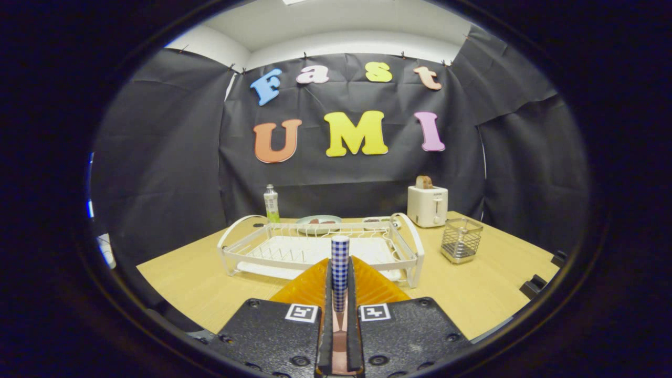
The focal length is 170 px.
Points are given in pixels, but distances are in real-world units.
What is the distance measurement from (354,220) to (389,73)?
1.167 metres

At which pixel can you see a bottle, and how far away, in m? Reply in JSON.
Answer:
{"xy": [271, 203], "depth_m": 0.660}

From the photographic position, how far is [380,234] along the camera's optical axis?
1.796 feet

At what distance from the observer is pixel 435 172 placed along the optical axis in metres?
0.902

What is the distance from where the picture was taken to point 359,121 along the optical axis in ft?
2.965

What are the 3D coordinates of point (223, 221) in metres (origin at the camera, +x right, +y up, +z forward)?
(-0.745, -0.206, 0.869)

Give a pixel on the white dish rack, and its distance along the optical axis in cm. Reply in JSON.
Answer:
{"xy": [294, 247], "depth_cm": 45.5}

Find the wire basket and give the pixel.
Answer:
(461, 240)

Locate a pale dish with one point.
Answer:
(318,221)

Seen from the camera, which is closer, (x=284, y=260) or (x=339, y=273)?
(x=339, y=273)

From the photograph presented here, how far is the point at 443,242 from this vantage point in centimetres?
37.5

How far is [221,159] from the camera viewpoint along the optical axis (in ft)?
2.845

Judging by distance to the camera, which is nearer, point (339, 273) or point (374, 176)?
point (339, 273)

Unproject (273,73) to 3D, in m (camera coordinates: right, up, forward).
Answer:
(-0.502, 1.027, 0.864)

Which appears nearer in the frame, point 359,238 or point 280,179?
point 359,238

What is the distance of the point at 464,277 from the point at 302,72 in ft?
4.779

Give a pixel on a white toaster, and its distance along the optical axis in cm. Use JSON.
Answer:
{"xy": [427, 206], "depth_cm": 57.7}

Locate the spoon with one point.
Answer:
[340, 262]

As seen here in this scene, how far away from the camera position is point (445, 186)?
90.3 centimetres

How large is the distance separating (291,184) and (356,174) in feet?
1.221

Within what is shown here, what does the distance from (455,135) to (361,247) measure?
40.45 inches

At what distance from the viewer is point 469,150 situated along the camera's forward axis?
0.856 meters

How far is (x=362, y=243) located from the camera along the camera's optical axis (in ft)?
1.574
